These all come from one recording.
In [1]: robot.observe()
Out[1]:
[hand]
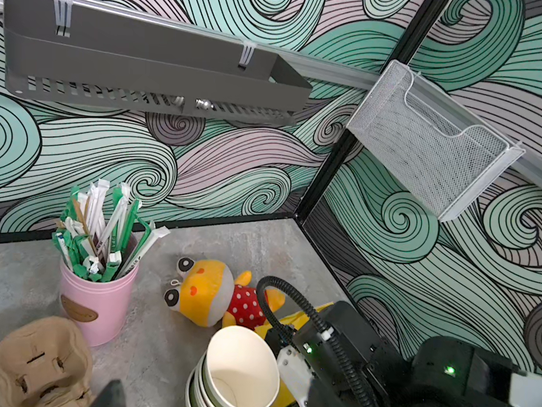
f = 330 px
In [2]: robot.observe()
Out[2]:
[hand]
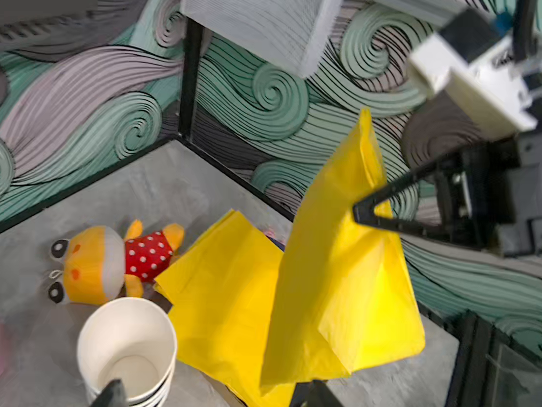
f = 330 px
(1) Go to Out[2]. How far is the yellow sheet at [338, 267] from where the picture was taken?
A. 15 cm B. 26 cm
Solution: B.
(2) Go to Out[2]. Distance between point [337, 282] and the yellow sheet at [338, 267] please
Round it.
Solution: 1 cm
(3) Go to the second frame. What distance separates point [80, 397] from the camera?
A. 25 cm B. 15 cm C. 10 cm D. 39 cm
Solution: D.
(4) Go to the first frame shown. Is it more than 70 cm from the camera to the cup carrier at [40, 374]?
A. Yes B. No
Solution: B.
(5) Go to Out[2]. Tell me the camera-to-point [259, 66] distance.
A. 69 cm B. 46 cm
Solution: A.
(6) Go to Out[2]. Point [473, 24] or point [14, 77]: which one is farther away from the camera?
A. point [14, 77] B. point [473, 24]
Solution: A.
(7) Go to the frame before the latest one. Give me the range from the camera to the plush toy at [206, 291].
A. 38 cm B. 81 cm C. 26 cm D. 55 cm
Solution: D.
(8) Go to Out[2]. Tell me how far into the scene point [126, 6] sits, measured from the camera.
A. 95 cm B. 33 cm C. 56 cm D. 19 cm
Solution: C.
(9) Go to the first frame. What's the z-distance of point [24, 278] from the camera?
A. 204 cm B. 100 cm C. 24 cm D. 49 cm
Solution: D.
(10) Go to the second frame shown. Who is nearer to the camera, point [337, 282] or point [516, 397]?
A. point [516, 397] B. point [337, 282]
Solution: B.
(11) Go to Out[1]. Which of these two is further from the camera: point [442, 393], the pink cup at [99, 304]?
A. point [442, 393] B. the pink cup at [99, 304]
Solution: B.
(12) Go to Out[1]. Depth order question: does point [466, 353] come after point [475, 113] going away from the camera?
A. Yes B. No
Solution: B.
